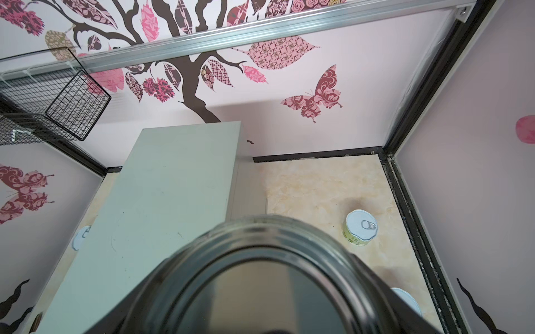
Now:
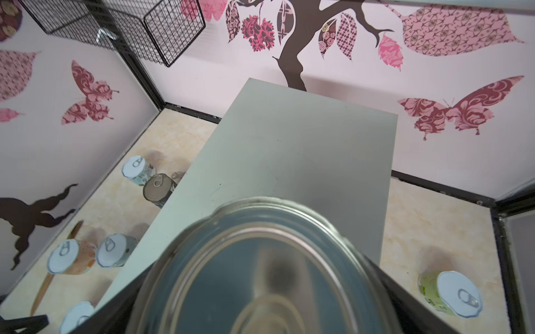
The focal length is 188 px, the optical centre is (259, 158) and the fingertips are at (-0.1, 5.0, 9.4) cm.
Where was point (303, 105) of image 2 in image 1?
[182, 137]
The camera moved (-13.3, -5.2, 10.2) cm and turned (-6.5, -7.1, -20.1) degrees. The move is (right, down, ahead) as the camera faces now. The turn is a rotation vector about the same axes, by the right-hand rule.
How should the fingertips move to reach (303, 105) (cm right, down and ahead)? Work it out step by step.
Match in image 1: (182, 137)
Lens distortion: small
Corrected for the turn = (182, 137) rotated by (6.5, 7.1, 20.1) degrees = (221, 96)
Disparity in x = 221 − 303 = -82 px
Pixels from centre = 221 − 259 = -38 px
Depth = (focal length × move right − pixels from centre × move ahead) ÷ disparity = (188 × (-13.3) − (-38) × 10.2) ÷ (-82) = (-2500.4 − (-387.6)) ÷ (-82) = -2112.8 ÷ (-82) = 25.8 cm
Right of the camera ≈ 6.0 cm
Down from the camera ≈ -6.8 cm
Offset = (right, down, depth) − fingertips = (6.0, -6.8, 25.8) − (-0.1, 5.0, 9.4) = (6.1, -11.8, 16.4) cm
Between the fingers? no
